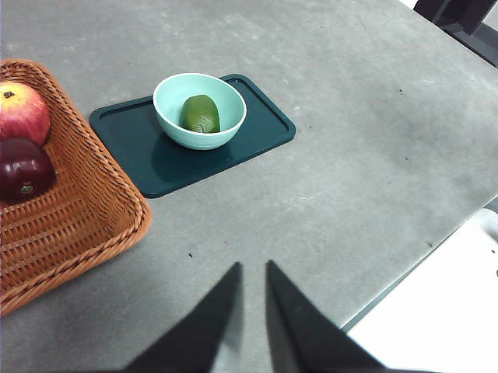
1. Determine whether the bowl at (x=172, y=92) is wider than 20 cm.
No
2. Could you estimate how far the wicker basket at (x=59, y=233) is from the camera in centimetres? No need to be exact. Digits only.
36
